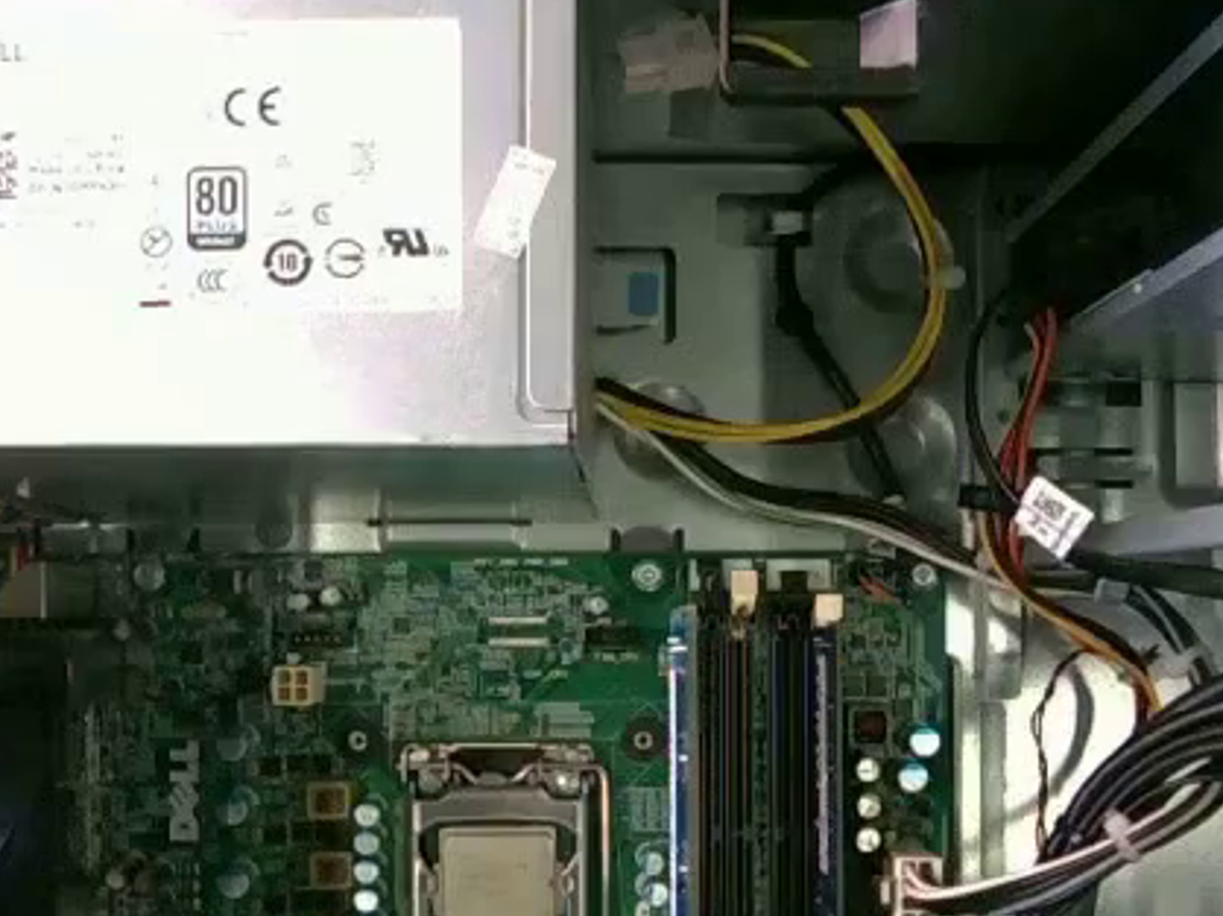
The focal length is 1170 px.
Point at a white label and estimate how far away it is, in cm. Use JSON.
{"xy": [525, 174], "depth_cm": 14.8}
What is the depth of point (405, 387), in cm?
14.8
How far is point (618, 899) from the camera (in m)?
0.285
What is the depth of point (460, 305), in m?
0.148
